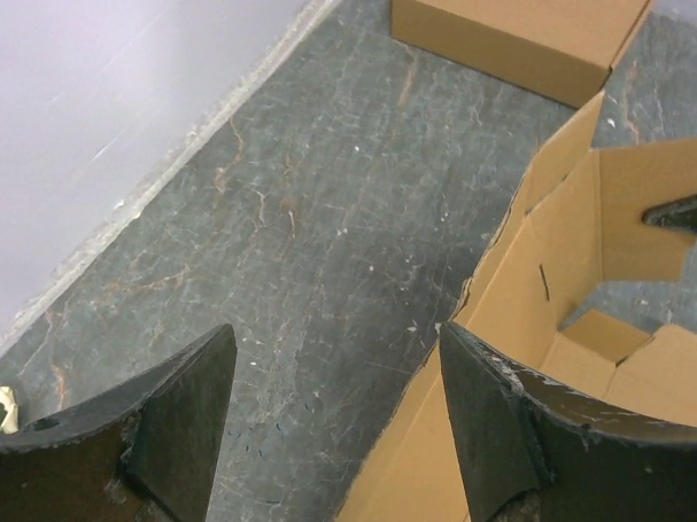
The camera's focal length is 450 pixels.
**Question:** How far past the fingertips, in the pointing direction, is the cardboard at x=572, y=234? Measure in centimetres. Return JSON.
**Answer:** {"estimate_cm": 15.0}

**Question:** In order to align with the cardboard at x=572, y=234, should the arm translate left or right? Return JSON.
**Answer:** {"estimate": "right"}

